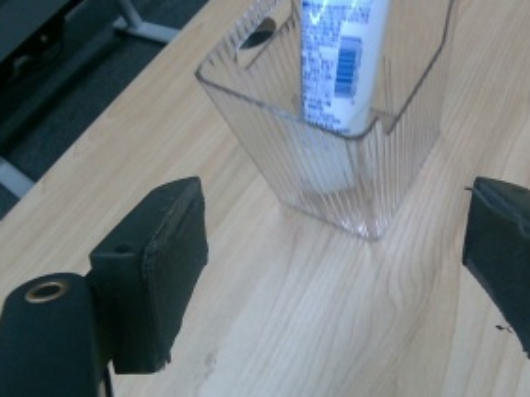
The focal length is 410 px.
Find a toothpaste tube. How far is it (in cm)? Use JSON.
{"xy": [346, 8], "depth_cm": 21.2}
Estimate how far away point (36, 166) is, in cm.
137.8
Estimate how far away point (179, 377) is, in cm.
24.0
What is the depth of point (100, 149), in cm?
36.2
